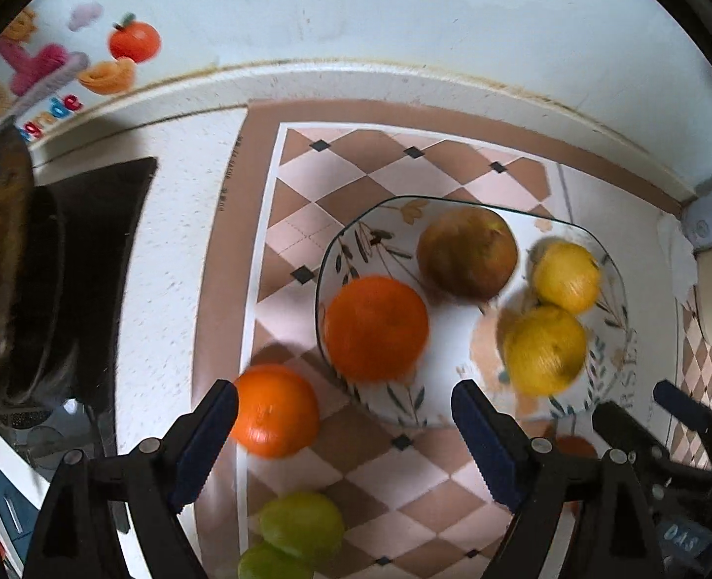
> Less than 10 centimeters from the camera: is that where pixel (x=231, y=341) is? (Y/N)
N
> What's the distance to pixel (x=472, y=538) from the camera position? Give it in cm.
The distance between the camera and pixel (x=472, y=538) comes out to 18.4 centimeters.
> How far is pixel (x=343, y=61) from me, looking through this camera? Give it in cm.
The depth at pixel (x=343, y=61) is 21.8 centimeters.
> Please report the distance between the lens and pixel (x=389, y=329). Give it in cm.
The photo places pixel (x=389, y=329) at a depth of 15.9 centimeters.
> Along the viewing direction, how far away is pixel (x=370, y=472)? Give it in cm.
In this image, the depth of pixel (x=370, y=472) is roughly 19.7 centimeters.
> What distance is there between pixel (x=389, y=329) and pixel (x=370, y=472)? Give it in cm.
From pixel (x=389, y=329) to pixel (x=370, y=472) it is 12.1 centimeters.
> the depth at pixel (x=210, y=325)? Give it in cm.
In camera coordinates, pixel (x=210, y=325) has a depth of 21.5 centimeters.
